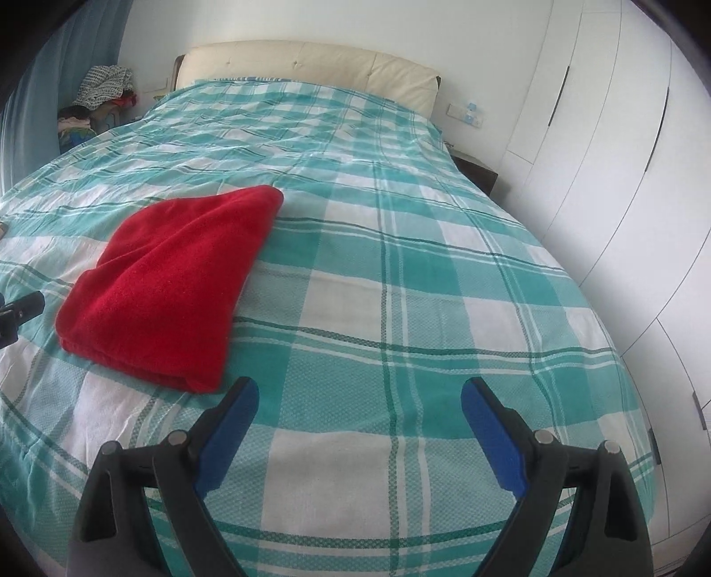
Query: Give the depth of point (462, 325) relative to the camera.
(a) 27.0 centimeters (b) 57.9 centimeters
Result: a
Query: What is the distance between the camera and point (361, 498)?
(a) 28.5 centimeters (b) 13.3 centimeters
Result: b
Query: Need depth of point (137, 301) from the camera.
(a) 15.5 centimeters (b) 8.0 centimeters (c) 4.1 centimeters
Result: a
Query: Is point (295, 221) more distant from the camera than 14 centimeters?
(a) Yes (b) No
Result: a
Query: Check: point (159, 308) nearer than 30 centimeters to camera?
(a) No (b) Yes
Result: b
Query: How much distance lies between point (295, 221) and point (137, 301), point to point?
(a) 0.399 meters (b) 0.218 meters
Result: b
